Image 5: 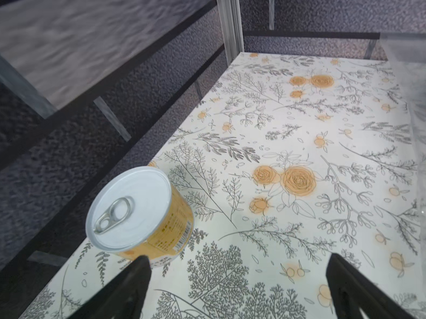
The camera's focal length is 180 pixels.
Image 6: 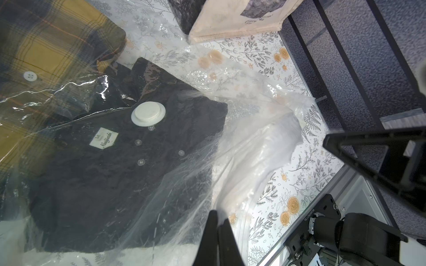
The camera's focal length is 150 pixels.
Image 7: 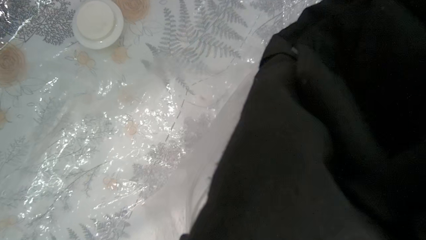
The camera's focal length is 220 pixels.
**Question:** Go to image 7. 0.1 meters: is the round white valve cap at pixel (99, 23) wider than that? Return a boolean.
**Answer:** False

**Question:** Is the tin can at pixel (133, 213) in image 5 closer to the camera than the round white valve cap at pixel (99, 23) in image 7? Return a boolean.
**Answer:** True

